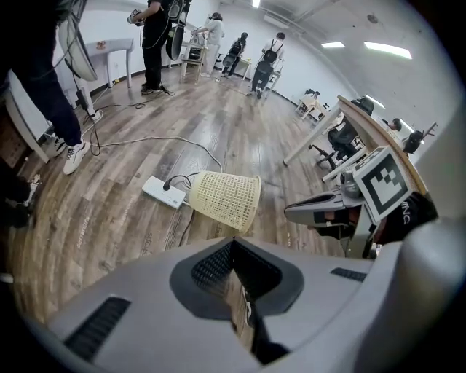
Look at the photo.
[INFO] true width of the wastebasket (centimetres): 26
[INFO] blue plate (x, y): can't see any blue plate
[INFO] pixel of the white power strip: (162,191)
